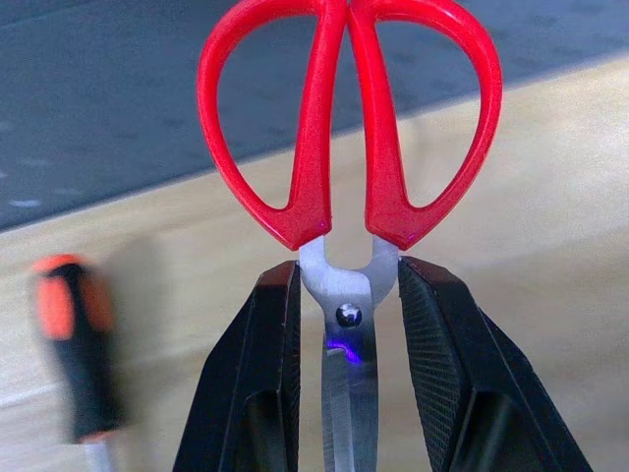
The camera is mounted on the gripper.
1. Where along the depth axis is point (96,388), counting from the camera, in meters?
0.162 m
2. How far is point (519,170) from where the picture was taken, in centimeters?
19.0 cm
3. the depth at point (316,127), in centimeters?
9.8 cm
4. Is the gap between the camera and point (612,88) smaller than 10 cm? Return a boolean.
false
